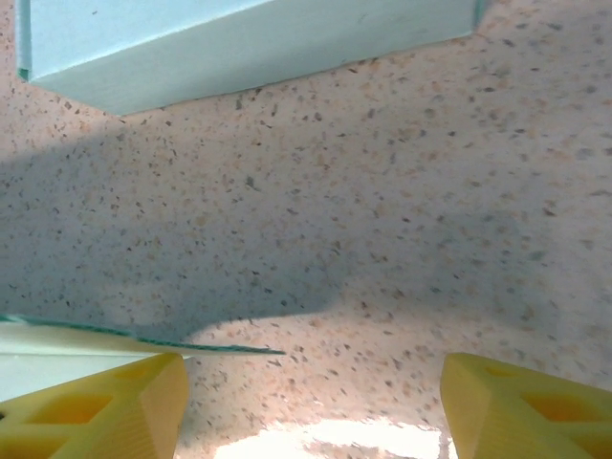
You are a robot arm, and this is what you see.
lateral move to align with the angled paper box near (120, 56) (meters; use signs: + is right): -0.062
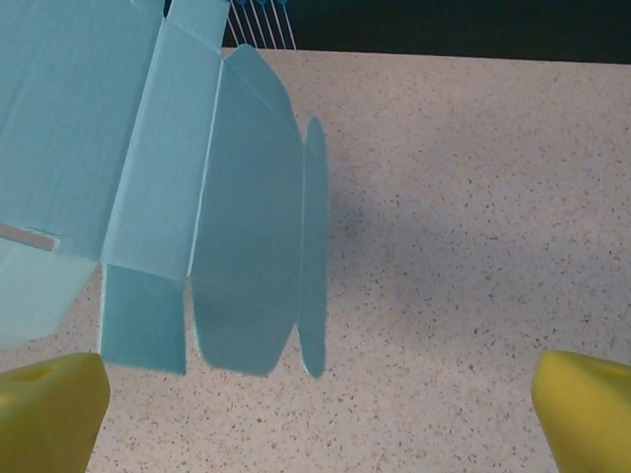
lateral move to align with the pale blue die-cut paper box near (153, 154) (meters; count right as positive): -0.077
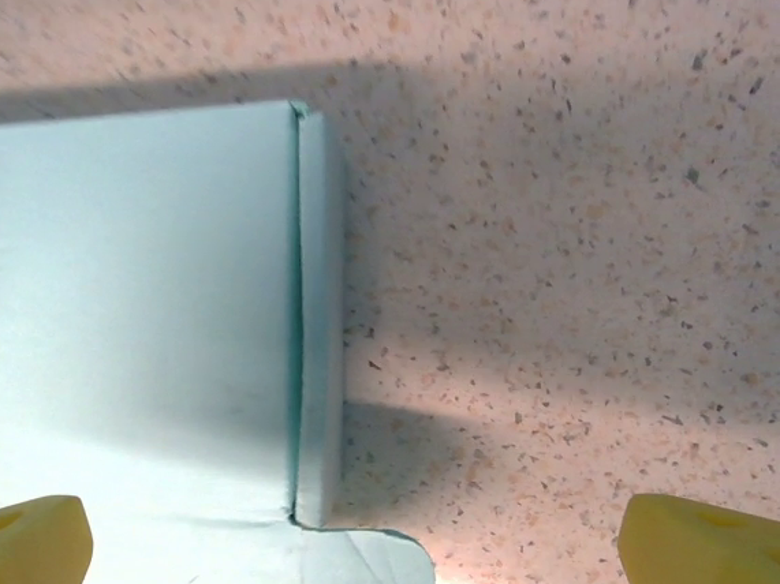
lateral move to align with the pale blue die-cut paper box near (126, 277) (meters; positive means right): -0.058
